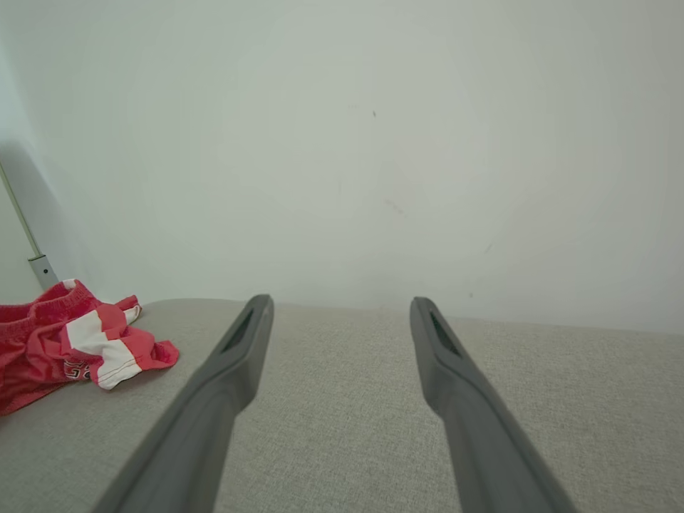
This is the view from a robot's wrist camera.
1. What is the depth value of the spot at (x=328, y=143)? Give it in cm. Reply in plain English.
About 64.0 cm from the camera.
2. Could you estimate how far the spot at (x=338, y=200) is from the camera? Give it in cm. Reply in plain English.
Close to 67.3 cm.
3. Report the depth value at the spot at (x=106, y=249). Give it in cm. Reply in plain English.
About 102.7 cm.
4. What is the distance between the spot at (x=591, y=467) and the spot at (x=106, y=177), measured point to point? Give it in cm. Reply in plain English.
Around 109.8 cm.
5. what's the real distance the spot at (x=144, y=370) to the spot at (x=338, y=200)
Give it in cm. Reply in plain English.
It comes to 44.3 cm.
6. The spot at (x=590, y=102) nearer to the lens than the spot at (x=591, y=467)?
nope
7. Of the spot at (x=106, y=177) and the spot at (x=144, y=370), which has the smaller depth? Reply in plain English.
Pretty sure it's the spot at (x=144, y=370).
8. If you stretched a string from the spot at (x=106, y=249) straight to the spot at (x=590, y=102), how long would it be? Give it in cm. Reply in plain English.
119.6 cm
